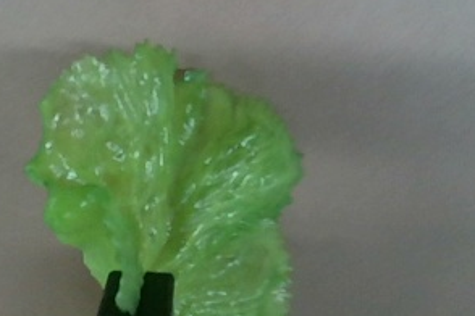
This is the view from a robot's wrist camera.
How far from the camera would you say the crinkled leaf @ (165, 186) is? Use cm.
The crinkled leaf @ (165, 186) sits about 15.7 cm away.

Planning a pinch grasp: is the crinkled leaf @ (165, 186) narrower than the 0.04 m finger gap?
no

